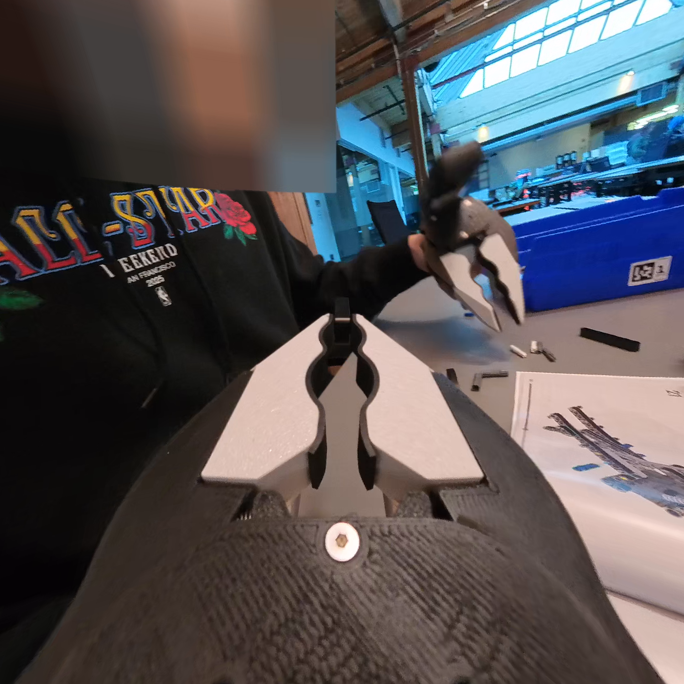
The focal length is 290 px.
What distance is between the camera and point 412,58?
418.9cm

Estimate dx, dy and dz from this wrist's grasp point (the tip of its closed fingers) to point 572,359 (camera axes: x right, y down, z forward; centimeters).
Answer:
(22.6, 3.2, 12.8)

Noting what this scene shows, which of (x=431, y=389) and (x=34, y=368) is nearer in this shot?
(x=431, y=389)

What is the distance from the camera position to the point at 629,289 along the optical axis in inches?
14.64

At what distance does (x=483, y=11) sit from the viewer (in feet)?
12.230

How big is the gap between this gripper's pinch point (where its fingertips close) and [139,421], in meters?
0.179

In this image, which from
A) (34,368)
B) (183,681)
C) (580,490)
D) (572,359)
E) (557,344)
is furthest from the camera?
(557,344)

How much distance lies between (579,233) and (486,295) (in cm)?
17.5

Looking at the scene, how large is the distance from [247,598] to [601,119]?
7.696 metres

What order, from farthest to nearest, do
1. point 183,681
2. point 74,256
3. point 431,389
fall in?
point 74,256, point 431,389, point 183,681

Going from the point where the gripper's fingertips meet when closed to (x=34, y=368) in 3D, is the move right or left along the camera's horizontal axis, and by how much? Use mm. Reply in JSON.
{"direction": "left", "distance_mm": 188}

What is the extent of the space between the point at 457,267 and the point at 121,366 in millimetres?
326

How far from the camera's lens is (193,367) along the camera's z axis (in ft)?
0.839

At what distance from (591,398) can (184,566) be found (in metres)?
0.286

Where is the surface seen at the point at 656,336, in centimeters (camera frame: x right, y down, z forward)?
(31.0, -0.6, 28.2)

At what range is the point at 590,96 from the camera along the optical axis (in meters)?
4.808

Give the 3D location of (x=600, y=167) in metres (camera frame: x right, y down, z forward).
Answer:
(4.197, -2.828, 4.653)

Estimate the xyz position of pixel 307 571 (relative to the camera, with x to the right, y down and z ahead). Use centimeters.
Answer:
(-0.5, 3.7, 4.6)

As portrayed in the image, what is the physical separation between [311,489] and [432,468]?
0.173 meters

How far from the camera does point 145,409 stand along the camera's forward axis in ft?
0.715

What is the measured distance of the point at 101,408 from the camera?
198 millimetres

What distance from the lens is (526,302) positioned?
40.5cm

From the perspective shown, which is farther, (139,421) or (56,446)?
(139,421)

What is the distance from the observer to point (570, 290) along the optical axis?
15.04 inches

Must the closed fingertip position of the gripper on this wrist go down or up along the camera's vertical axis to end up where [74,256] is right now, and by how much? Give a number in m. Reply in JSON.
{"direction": "up", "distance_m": 0.046}

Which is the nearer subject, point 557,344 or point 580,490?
point 580,490

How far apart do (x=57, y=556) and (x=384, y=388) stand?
242 millimetres
